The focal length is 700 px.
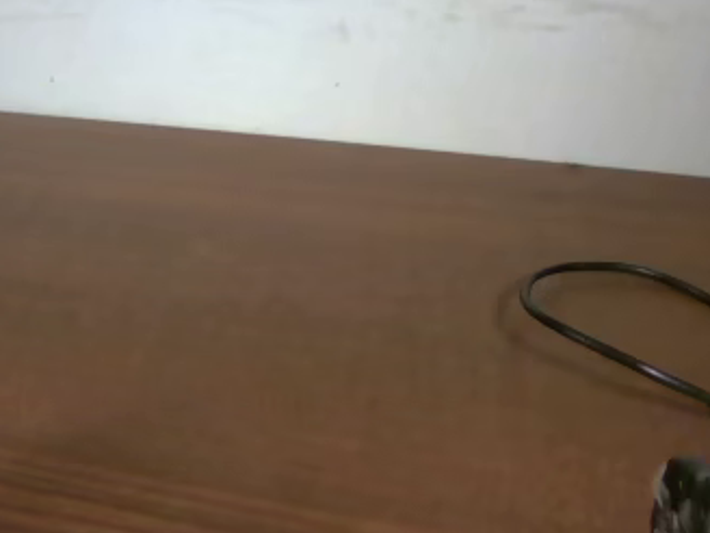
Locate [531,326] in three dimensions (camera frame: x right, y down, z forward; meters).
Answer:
(0.103, 0.034, 0.421)

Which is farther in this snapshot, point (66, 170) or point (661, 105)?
point (661, 105)

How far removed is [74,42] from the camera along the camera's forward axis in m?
0.60

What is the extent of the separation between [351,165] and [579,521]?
355 millimetres

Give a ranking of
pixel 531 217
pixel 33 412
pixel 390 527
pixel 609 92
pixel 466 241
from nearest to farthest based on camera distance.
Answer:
pixel 390 527, pixel 33 412, pixel 466 241, pixel 531 217, pixel 609 92

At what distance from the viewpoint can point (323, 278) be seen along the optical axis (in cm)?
44.7

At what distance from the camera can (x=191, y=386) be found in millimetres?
357

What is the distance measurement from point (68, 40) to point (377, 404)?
0.45 metres

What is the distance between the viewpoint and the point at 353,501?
0.31m

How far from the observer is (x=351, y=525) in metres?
0.29

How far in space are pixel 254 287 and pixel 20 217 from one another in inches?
7.42

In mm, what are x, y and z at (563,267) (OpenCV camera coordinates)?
(137, 0, 471)

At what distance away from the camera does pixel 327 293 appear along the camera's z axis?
1.423 feet

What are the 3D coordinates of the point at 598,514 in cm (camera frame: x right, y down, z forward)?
(10.3, 10.5, 31.0)

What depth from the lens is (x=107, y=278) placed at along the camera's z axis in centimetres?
43.1

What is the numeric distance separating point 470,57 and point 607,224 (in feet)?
0.58

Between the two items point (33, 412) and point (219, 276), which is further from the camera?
point (219, 276)

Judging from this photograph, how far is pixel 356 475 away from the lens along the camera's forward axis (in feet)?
1.04

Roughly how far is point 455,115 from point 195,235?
25.9 centimetres

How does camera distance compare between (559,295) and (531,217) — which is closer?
(559,295)

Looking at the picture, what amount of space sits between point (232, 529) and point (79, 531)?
61mm

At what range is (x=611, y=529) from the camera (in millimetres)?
304

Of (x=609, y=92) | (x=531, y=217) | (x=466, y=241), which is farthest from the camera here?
(x=609, y=92)
